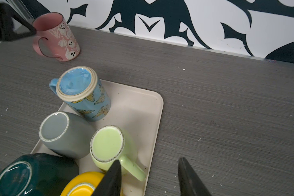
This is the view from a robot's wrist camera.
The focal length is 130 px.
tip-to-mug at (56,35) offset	left: 11 inches, up: 2 inches, forward: 13 inches
